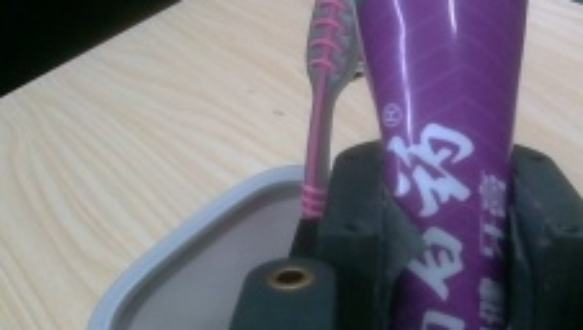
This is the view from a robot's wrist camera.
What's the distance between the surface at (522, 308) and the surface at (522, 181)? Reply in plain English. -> The surface at (522, 308) and the surface at (522, 181) are 0.019 m apart.
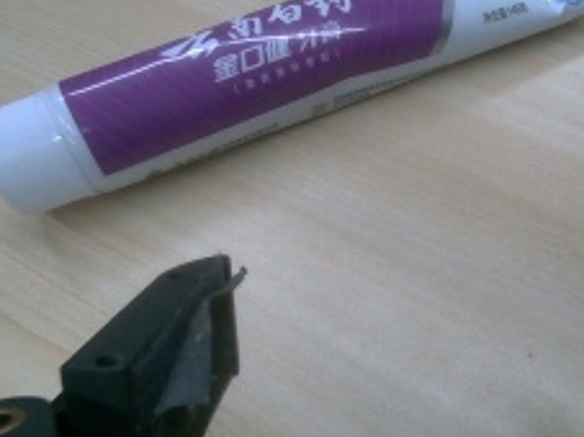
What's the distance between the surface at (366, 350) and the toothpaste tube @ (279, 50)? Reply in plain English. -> The surface at (366, 350) and the toothpaste tube @ (279, 50) are 0.082 m apart.
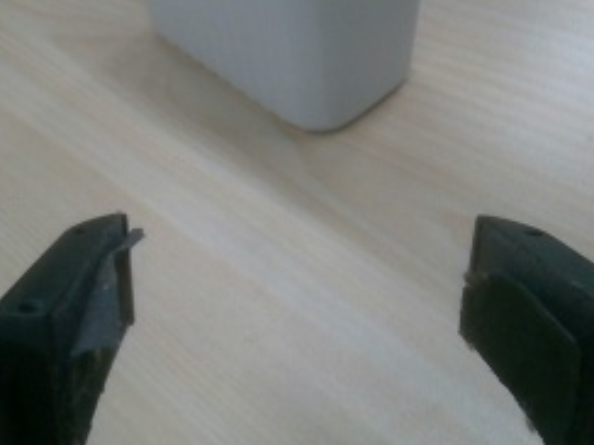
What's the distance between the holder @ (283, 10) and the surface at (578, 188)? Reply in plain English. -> The holder @ (283, 10) and the surface at (578, 188) are 0.130 m apart.
